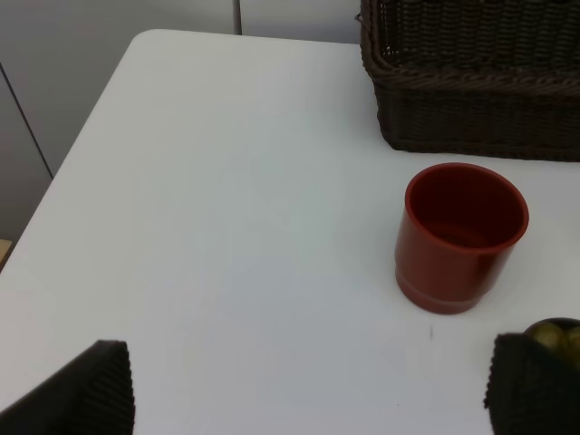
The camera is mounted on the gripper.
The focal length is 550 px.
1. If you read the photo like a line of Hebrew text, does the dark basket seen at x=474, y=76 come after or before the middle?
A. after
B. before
B. before
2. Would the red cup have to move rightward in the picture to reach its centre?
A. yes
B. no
B. no
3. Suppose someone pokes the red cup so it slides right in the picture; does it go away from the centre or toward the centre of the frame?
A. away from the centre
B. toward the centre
A. away from the centre
